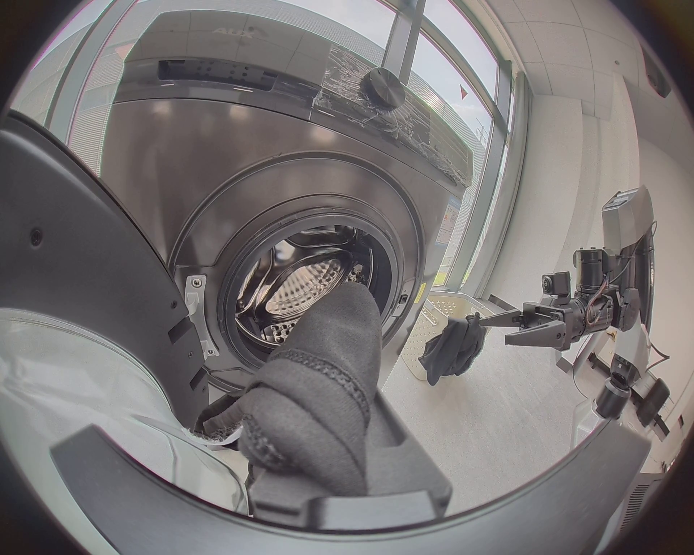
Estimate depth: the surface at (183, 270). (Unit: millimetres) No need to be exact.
167 millimetres.
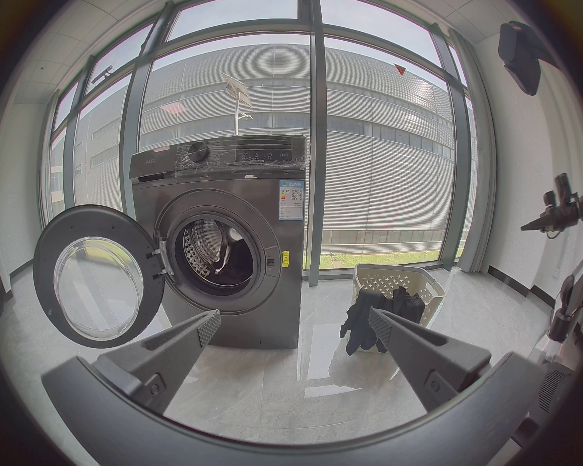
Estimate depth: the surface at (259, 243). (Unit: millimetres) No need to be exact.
467 millimetres.
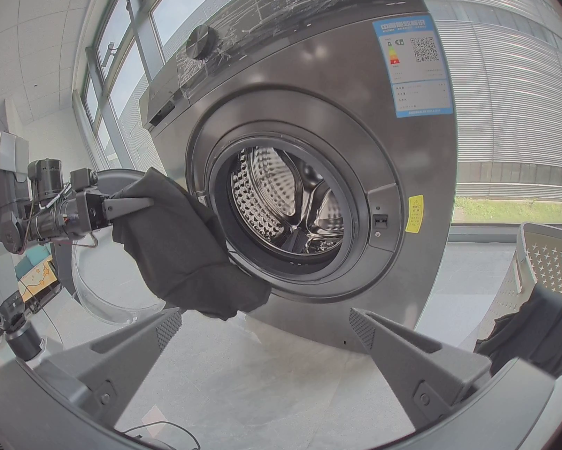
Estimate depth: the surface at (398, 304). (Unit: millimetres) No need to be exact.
301 millimetres.
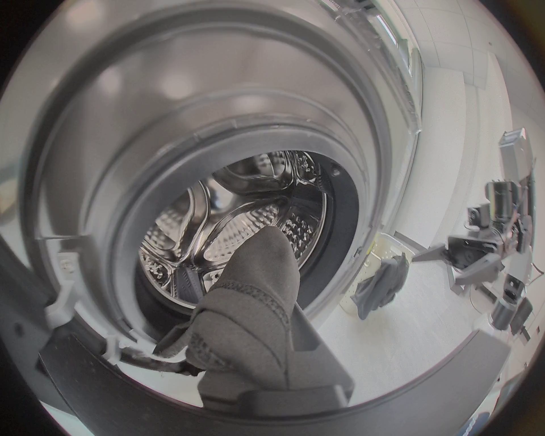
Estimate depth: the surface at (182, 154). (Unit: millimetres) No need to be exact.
62 millimetres.
